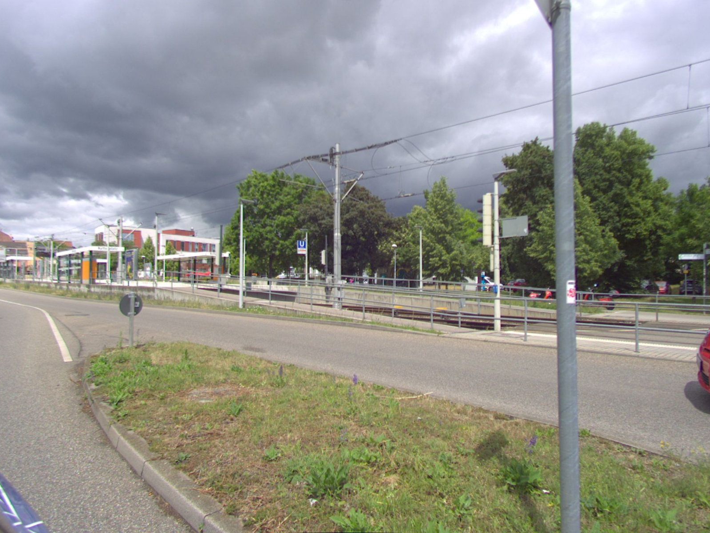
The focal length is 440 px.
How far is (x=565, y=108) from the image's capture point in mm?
1953

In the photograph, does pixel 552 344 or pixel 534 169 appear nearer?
pixel 552 344

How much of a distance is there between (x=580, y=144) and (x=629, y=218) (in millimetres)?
35044

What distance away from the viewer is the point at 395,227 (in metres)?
38.5

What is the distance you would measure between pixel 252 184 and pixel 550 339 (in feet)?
145

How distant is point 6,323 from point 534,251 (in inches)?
1041

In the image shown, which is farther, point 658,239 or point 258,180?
point 258,180

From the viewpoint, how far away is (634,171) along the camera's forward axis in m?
32.7

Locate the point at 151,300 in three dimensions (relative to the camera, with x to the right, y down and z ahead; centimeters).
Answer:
(-985, 161, 2131)

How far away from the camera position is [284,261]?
58.1 m

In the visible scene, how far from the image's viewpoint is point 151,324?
510 inches

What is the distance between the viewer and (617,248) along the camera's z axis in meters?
26.2

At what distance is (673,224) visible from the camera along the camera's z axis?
3028cm

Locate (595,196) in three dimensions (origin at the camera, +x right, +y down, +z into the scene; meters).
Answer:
(16.92, -4.83, 31.39)

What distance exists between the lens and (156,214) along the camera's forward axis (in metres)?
24.4

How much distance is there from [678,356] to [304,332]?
7562mm

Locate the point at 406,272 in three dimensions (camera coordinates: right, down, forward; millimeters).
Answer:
(5766, 614, 49713)

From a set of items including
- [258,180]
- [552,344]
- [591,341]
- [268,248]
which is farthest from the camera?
[258,180]

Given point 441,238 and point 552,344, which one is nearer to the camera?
point 552,344

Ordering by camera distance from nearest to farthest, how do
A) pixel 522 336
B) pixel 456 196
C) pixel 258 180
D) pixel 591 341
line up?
pixel 591 341 → pixel 522 336 → pixel 456 196 → pixel 258 180

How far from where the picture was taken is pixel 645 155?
107 ft

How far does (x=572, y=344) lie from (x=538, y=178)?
26.7 metres

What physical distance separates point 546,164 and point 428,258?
10.7 metres
